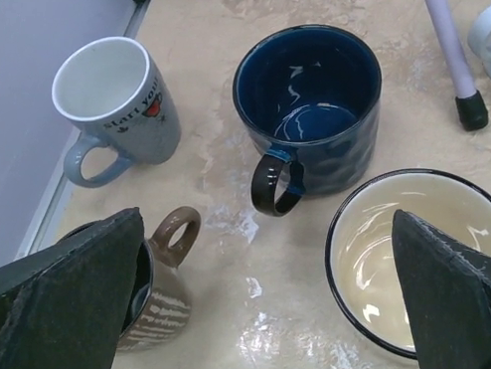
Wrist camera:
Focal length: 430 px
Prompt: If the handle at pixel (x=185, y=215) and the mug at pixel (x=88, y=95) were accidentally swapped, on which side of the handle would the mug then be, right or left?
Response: right

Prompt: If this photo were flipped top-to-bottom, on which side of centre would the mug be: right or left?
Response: left

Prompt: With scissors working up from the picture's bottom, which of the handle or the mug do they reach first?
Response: the handle

